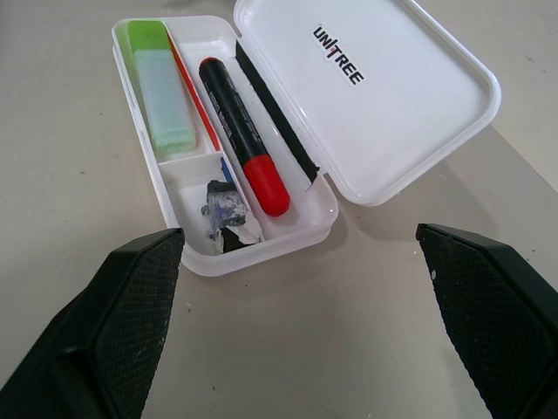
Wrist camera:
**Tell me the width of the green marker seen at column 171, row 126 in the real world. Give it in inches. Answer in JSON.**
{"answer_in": 1.0}

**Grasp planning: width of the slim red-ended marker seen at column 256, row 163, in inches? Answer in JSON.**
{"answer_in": 0.7}

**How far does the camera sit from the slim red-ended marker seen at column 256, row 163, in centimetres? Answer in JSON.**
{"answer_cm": 20.1}

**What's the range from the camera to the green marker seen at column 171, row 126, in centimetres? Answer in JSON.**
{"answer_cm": 20.9}

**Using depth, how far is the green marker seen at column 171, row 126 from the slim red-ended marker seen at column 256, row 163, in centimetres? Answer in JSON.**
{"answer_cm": 5.8}

